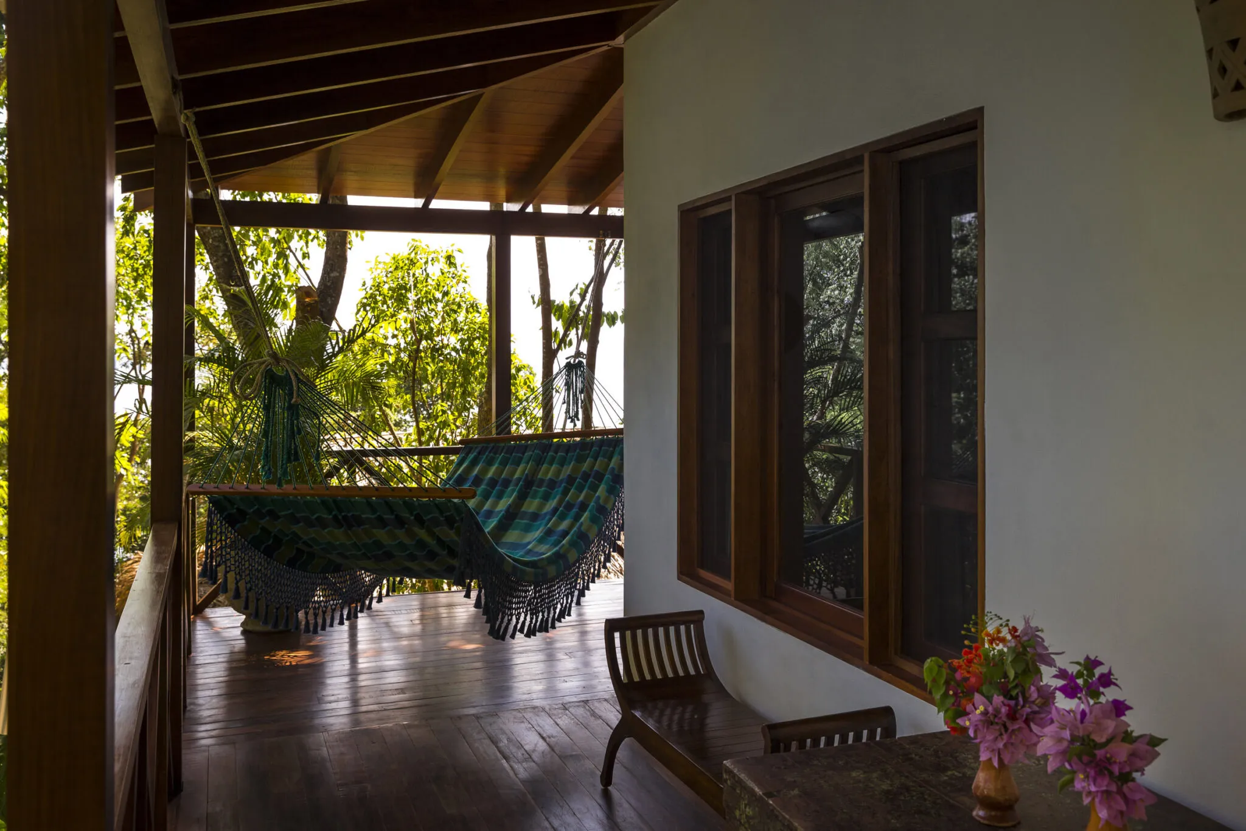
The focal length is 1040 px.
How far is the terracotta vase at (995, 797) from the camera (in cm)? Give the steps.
Edge pixels: (990, 759), (990, 825)
True size ≈ 9.4 cm
Size in the image = 825 − 759 = 66 px
Distance = focal length × true size ÷ size in the image = 1040 × 9.4 ÷ 66 = 148.1 cm
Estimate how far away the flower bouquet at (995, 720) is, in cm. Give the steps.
Edge pixels: (954, 658), (1015, 825)
True size ≈ 25.3 cm
Size in the image = √((1015 − 954)² + (825 − 658)²) = 178 px
Distance = focal length × true size ÷ size in the image = 1040 × 25.3 ÷ 178 = 147.8 cm
